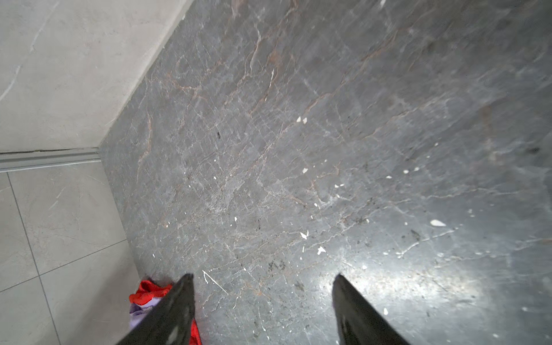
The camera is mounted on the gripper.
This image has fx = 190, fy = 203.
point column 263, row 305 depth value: 29.7 centimeters
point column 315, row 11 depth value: 18.7 centimeters
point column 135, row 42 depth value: 33.6 centimeters
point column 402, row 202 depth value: 17.4 centimeters
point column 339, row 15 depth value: 17.6 centimeters
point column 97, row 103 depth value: 44.1 centimeters
